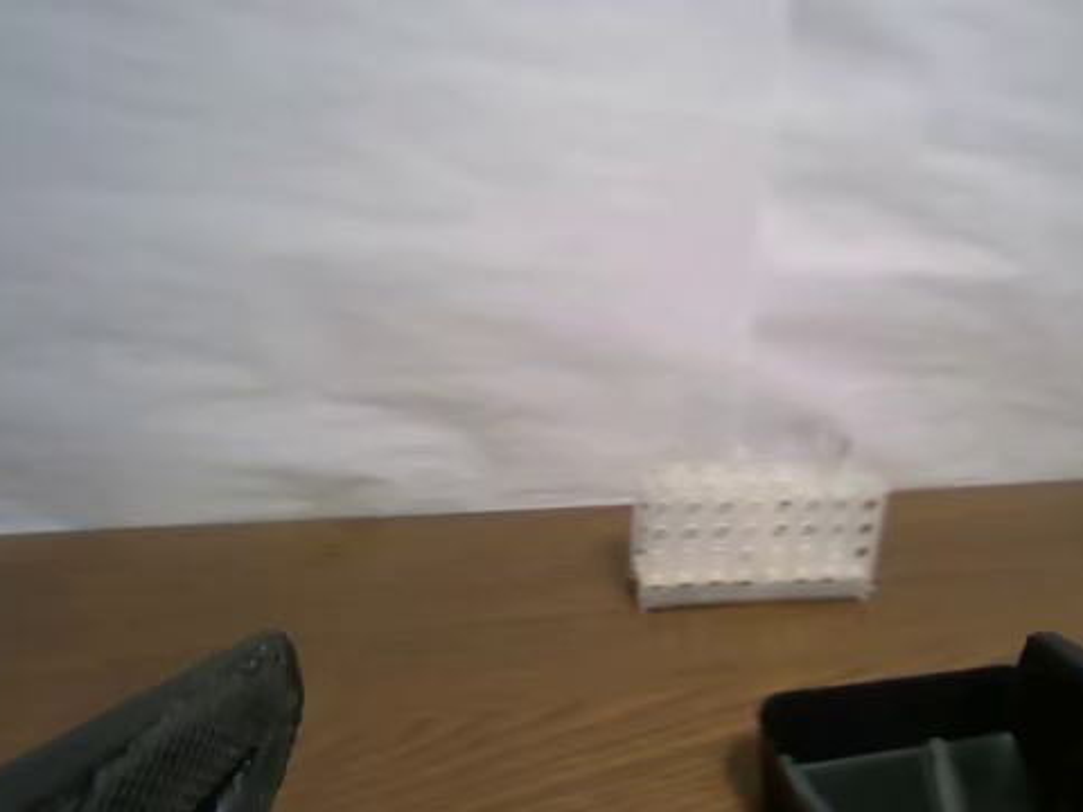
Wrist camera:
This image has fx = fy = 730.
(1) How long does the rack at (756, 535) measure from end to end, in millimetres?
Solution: 191 mm
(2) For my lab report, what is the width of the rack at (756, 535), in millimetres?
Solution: 102 mm
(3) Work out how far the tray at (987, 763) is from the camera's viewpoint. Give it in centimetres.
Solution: 39.8 cm
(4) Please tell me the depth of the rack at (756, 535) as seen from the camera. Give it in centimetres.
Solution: 52.7 cm
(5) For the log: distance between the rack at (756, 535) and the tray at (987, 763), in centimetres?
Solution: 19.7 cm
